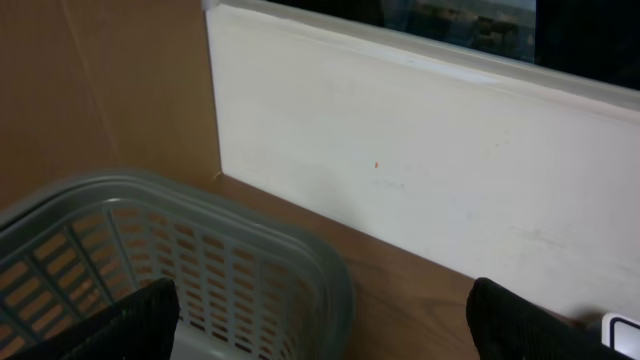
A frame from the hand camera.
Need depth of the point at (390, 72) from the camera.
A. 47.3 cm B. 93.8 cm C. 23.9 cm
A. 47.3 cm
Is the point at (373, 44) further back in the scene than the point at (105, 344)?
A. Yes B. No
A. Yes
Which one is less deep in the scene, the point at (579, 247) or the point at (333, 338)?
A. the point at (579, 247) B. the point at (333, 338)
B. the point at (333, 338)
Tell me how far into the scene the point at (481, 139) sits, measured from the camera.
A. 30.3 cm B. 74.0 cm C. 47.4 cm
C. 47.4 cm
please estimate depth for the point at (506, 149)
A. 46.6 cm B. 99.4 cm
A. 46.6 cm
